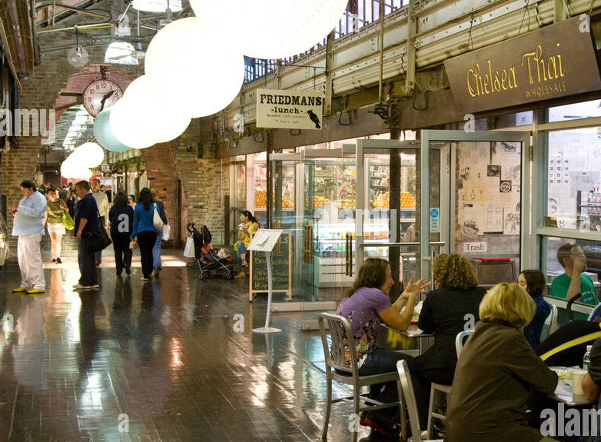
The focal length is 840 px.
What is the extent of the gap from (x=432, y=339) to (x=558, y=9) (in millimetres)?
2891

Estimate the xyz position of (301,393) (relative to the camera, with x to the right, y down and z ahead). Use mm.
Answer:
(10, 1381, 6711)

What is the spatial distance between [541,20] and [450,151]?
1.36 meters

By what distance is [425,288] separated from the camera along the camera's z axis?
6619 millimetres

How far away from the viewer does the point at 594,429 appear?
3.52 m

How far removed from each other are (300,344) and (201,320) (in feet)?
6.61

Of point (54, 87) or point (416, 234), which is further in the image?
point (54, 87)

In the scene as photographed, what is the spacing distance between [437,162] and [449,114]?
109cm

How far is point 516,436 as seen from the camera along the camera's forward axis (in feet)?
11.7

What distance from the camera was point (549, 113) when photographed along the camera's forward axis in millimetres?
7470

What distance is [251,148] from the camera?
17359 mm

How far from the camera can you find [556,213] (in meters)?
7.54

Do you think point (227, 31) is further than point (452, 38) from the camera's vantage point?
No

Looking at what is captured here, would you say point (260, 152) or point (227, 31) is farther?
point (260, 152)

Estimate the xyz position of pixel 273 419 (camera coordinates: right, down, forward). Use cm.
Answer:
(-19, 141, 595)

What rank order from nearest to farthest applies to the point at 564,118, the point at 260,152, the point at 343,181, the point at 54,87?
the point at 564,118
the point at 343,181
the point at 260,152
the point at 54,87

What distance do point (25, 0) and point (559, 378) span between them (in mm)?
9097

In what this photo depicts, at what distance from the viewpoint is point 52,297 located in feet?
41.3

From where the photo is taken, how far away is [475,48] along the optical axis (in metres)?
8.18

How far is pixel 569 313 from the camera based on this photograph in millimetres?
6471

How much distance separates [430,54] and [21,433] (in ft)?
18.8

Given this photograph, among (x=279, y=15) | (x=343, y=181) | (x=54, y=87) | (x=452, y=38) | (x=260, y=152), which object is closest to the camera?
(x=279, y=15)

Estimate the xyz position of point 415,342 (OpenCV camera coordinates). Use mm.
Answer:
(883, 932, 6393)
